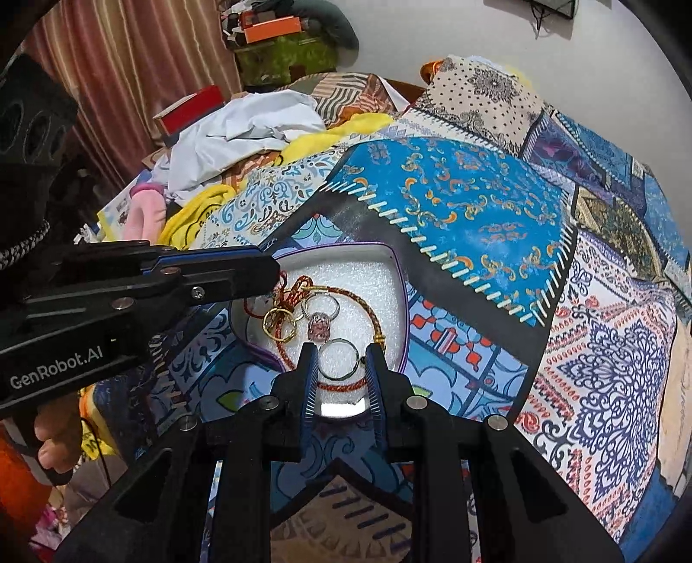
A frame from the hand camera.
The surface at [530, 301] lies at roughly 6.4 in from the camera.
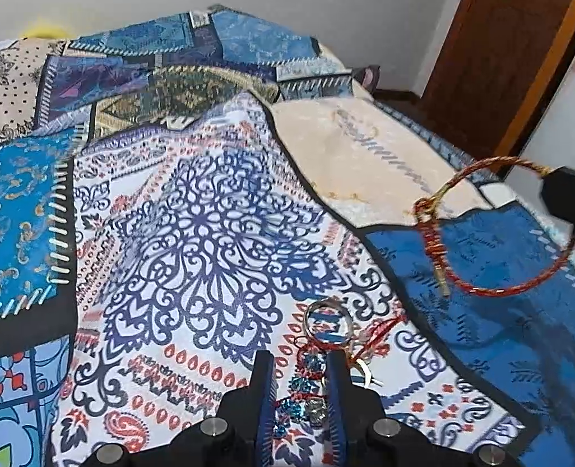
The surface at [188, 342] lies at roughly 4.9 in from the camera.
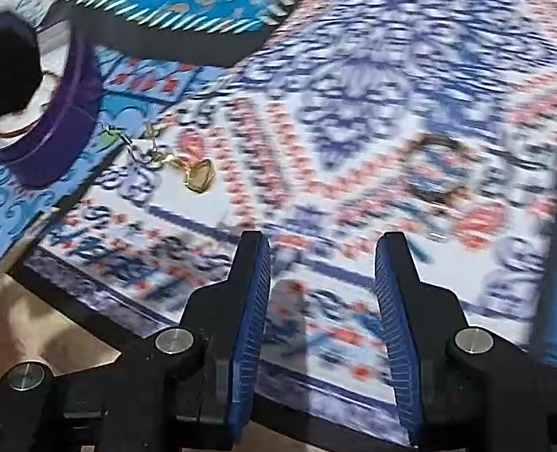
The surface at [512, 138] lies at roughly 5.8 in from the camera.
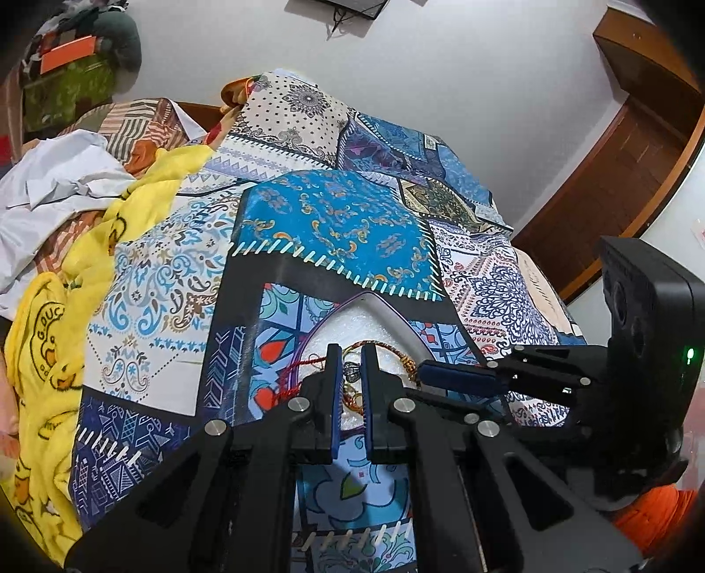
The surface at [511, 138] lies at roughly 55.4 in from the camera.
